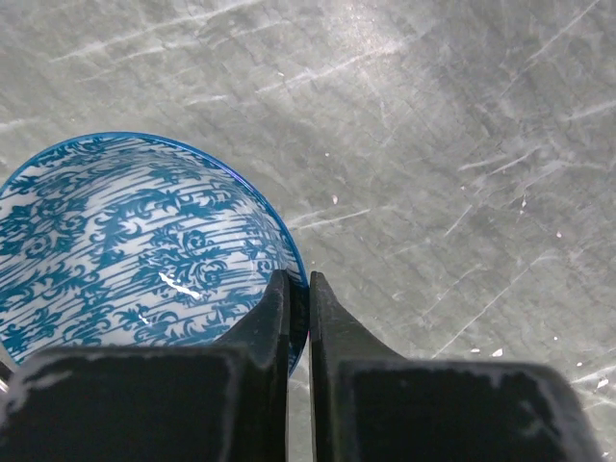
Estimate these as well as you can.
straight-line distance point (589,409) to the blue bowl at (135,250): 26 cm
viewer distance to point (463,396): 3 cm
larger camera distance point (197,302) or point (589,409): Point (589,409)
